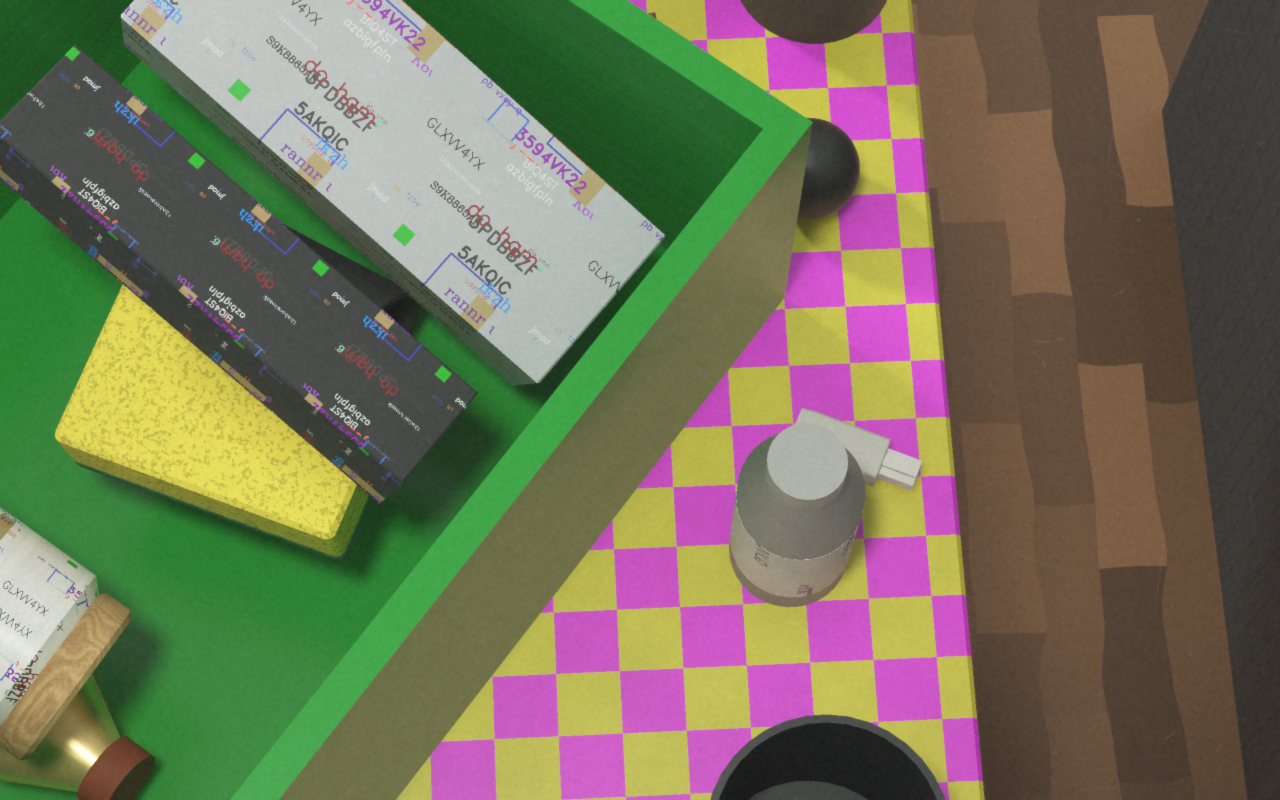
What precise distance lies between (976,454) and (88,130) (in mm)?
975

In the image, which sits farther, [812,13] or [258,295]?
[812,13]

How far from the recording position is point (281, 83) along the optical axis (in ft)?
3.376

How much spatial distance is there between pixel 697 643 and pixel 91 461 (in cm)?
25.2

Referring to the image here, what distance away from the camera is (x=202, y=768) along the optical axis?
110.2 cm

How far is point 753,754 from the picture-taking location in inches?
40.07

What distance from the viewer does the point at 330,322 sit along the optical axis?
100.4 cm

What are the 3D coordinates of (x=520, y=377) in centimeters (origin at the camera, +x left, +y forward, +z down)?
(4.6, 107.0, -0.9)

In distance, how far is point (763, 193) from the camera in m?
1.018

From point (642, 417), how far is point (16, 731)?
261 millimetres

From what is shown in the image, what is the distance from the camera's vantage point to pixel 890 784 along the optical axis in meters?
1.056

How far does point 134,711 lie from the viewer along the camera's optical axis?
3.642ft

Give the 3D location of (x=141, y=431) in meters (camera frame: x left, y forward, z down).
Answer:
(0.186, 1.042, 0.012)

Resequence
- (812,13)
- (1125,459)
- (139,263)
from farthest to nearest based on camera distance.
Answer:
(1125,459) > (812,13) > (139,263)

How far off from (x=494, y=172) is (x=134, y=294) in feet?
0.477

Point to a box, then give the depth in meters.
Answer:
(228, 275), 0.996 meters

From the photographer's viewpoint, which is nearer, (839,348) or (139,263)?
(139,263)

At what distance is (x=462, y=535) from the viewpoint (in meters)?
0.962
